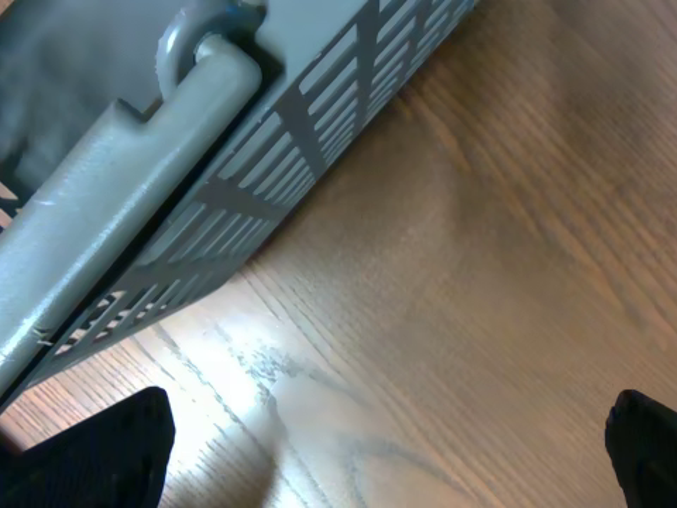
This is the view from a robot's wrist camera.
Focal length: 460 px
<question>please estimate depth for the gray basket located at (x=50, y=305)
Report lengths in m. Roughly is fine.</question>
<answer>0.07</answer>
<question>How much lateral travel brings the tool tip in line with the gray basket located at (x=50, y=305) in m? Roughly is fine. Use signs: + is right.</question>
<answer>-0.05</answer>
